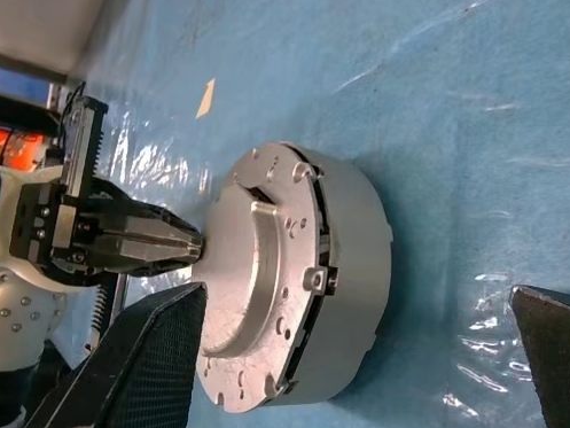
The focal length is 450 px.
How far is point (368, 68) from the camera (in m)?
0.17
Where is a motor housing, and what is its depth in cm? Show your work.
Pixel: (351, 249)
Endpoints: (257, 407), (324, 155)
Apparent size = √((324 - 257)² + (407 - 155)²) = 261 px
Actual size ≈ 8.3 cm
Distance = focal length · actual size / apparent size = 450 · 8.3 / 261 = 14.3 cm
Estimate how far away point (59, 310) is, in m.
0.30
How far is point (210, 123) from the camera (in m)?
0.30
